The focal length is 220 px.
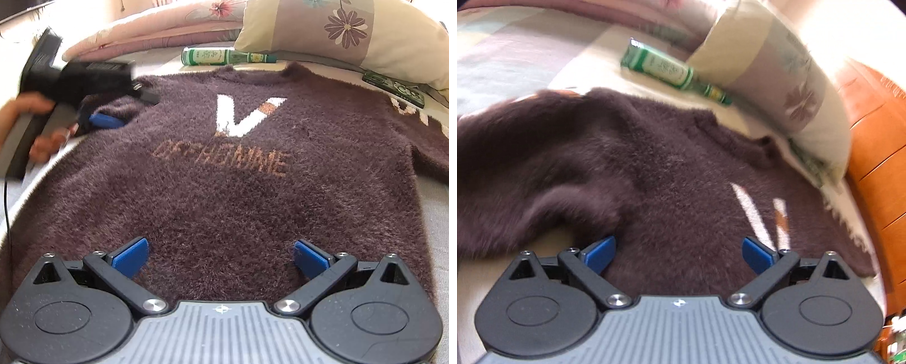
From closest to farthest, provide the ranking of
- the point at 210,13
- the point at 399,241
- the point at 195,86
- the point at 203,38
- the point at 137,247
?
1. the point at 137,247
2. the point at 399,241
3. the point at 195,86
4. the point at 210,13
5. the point at 203,38

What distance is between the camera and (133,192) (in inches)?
7.99

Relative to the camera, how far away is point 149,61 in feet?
2.098

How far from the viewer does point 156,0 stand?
184.3 cm

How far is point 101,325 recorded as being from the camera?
1.64 inches

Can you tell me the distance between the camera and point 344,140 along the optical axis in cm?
22.4

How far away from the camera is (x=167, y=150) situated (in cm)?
24.6

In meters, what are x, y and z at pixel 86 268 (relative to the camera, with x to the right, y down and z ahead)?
(-0.055, 0.034, 0.073)

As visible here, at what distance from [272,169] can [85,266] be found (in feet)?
0.556

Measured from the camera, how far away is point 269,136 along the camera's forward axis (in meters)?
0.241

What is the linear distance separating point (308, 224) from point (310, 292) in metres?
0.106

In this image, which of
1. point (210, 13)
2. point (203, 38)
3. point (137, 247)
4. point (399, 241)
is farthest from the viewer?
point (203, 38)

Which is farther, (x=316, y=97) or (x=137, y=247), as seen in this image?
(x=316, y=97)

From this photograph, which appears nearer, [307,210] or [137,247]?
[137,247]

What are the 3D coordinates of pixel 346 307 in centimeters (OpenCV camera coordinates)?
(3.4, 3.5, 4.9)

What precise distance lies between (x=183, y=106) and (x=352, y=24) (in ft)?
1.427

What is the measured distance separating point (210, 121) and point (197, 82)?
169 mm

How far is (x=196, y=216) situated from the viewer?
0.176 meters

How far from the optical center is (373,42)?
14.10 inches

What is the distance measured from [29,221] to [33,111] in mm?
126

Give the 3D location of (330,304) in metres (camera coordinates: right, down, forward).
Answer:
(0.030, 0.034, 0.052)

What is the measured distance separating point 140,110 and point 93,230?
0.222m
